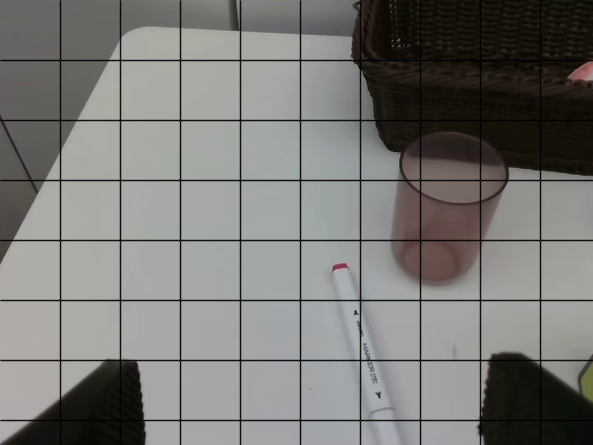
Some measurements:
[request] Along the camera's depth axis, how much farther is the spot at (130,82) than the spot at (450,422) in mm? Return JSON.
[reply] {"estimate_mm": 214}
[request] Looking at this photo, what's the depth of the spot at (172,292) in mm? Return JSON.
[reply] {"estimate_mm": 406}
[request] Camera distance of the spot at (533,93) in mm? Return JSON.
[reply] {"estimate_mm": 402}
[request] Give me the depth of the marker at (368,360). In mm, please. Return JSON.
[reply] {"estimate_mm": 359}
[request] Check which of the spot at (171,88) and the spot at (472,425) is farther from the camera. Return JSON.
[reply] {"estimate": "spot at (171,88)"}
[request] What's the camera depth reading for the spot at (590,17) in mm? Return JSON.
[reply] {"estimate_mm": 548}
